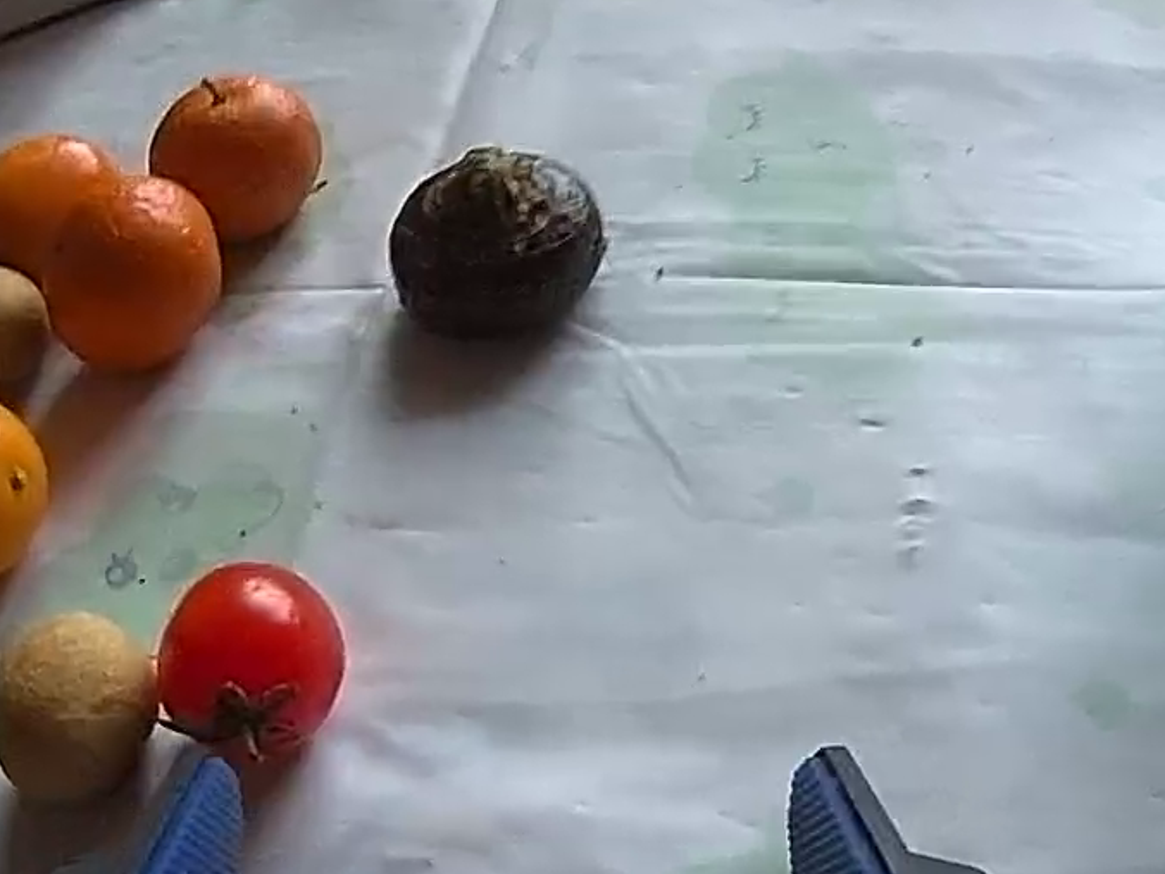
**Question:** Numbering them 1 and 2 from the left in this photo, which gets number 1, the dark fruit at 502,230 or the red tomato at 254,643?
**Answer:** the red tomato

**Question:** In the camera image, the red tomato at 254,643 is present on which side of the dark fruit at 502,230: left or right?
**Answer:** left

